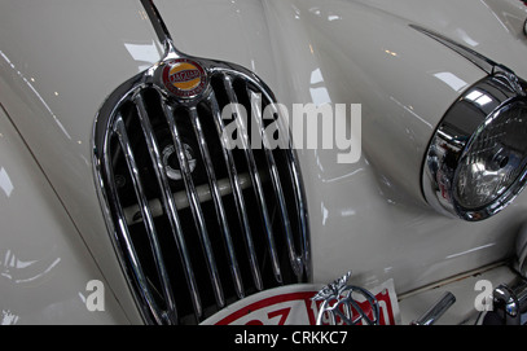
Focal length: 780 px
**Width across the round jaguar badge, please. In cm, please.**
5.4 centimeters.

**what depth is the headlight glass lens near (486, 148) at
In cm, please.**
95.9 centimeters.

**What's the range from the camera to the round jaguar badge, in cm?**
95.2 centimeters.

